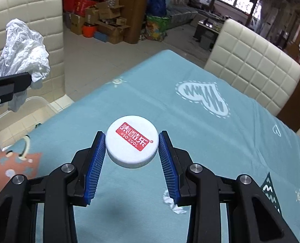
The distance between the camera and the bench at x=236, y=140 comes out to 14.6 inches.
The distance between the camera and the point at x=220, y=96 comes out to 18.6 inches.
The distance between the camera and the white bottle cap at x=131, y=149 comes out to 4.5 inches.
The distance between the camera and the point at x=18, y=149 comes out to 8.5 inches.
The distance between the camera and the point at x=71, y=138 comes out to 10.4 inches.
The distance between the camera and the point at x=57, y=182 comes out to 2.6 inches.
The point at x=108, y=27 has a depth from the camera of 75.7 inches.
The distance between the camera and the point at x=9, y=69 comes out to 3.7 inches.
